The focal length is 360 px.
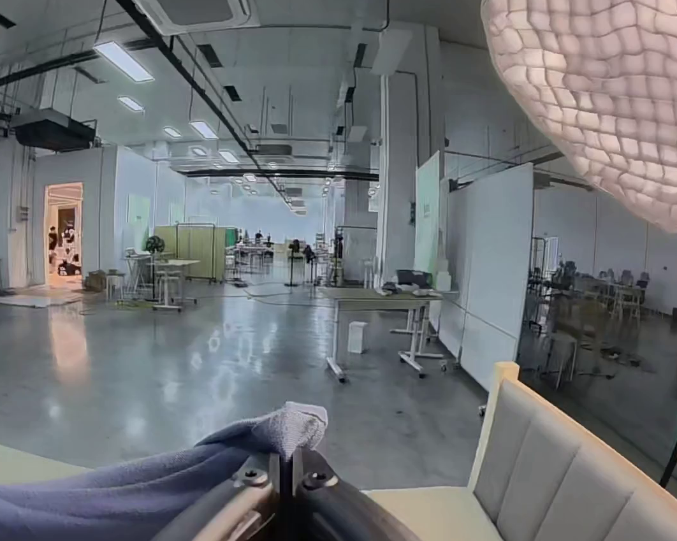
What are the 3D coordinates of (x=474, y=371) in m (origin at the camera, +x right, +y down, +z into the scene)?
(1.240, 0.874, 3.042)

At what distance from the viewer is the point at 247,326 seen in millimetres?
4586

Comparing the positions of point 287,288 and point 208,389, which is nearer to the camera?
point 208,389

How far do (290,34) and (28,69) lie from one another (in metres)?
4.547

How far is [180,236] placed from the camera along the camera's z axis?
259.48 inches

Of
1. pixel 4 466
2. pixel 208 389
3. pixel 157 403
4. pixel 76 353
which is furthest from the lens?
pixel 76 353

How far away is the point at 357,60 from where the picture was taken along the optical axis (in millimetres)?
6232

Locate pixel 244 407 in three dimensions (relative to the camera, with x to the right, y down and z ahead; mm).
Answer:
(-645, 959, 2345)

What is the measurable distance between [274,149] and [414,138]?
3136 mm

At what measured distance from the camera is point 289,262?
23.352 ft

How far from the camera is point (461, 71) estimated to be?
20.664 feet

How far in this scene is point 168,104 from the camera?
21.729 feet

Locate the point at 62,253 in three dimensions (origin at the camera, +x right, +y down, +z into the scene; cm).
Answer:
(-560.6, -45.2, 594.2)

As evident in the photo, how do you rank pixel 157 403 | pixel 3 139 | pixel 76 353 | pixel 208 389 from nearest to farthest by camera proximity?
1. pixel 157 403
2. pixel 208 389
3. pixel 76 353
4. pixel 3 139

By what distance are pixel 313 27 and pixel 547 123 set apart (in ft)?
21.021

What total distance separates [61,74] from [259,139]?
4.694 meters

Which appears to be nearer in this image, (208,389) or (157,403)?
(157,403)

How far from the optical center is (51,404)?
185.3 cm

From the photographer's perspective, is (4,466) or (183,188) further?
(183,188)

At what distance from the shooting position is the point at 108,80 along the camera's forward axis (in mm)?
5957

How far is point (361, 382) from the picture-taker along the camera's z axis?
2.963 meters

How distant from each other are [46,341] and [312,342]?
10.224ft

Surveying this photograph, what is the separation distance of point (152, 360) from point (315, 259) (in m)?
4.518
